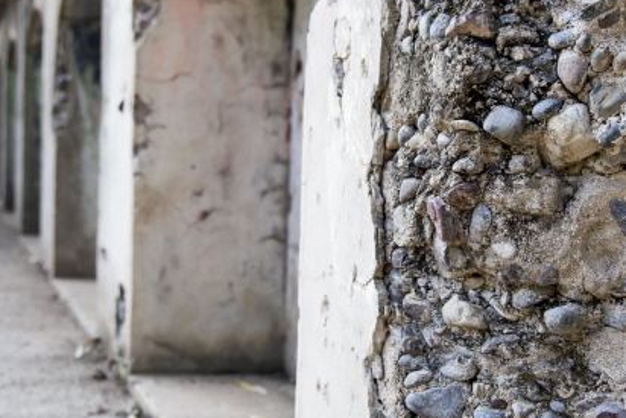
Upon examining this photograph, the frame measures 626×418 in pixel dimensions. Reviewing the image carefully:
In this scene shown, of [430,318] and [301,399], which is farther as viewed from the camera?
[301,399]

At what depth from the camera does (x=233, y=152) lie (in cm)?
344

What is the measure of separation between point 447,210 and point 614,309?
28 cm

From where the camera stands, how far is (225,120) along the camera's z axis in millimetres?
3432

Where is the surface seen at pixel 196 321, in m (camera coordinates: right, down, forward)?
(-0.45, 0.44, 3.43)

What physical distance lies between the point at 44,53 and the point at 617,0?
17.7 feet

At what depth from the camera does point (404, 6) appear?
1.37 meters

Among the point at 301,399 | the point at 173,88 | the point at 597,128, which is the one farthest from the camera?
the point at 173,88

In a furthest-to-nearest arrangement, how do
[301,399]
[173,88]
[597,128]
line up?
[173,88], [301,399], [597,128]

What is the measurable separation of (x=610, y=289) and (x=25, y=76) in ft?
22.5

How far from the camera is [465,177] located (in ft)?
4.24

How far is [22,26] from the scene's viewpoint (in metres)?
7.48

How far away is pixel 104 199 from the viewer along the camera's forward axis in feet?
13.0

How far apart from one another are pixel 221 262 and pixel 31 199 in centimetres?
490

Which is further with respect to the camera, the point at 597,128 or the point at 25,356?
the point at 25,356

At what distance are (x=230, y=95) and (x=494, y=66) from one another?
7.41ft

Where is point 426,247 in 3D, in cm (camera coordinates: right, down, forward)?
(18, 6, 136)

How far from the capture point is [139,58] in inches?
131

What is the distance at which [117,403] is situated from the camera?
330 centimetres

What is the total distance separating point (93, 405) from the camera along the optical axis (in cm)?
328

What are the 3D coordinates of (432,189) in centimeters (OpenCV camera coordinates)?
(18, -3, 133)

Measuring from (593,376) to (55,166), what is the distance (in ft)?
16.5
